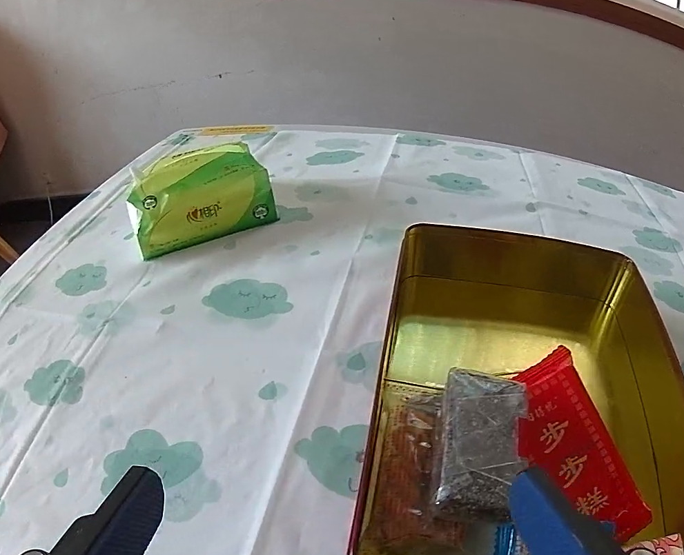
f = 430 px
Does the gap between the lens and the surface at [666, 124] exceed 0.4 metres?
yes

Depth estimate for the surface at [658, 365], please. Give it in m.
Close to 0.208 metres.

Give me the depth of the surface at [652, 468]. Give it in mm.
The camera is 184 millimetres from the surface at [652, 468].

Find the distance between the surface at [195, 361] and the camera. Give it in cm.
27.0 centimetres or so.

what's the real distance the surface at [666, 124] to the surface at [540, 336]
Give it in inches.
Around 44.9 inches, point to point.

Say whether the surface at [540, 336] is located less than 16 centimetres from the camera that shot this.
no

